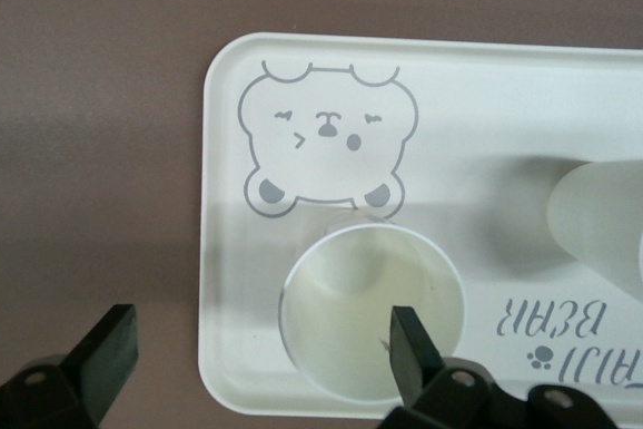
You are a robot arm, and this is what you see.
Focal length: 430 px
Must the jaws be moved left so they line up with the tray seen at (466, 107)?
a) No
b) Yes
a) No
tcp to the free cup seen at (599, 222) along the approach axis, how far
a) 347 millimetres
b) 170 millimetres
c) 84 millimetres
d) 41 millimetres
d) 41 millimetres
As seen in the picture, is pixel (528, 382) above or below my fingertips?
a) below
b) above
a) below
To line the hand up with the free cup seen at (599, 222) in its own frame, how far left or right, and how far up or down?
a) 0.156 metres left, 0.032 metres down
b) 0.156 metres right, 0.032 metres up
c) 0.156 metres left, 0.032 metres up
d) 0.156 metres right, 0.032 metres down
b) 0.156 metres right, 0.032 metres up
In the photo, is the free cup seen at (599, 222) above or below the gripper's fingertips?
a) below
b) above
b) above
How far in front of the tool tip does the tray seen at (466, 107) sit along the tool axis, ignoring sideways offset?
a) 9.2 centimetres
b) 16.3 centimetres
a) 9.2 centimetres
